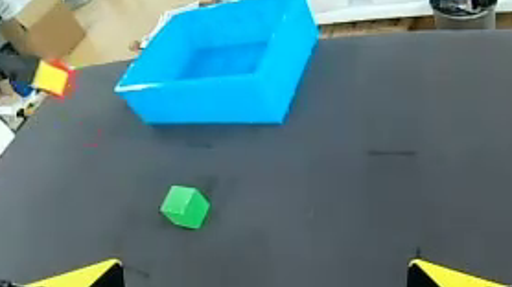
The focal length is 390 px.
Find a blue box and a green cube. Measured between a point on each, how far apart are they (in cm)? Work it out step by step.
Blue box: pixel (214, 96), depth: about 41.6 cm
Green cube: pixel (188, 205), depth: about 35.1 cm
Gap across the image: about 10.7 cm
Depth gap = 41.6 - 35.1 = 6.5 cm
Straight-line distance = sqrt(gap across the image^2 + depth gap^2) = sqrt(10.7^2 + 6.5^2) = 12.5 cm
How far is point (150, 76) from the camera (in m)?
0.52
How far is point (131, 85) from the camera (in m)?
0.49
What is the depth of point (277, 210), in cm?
34.4
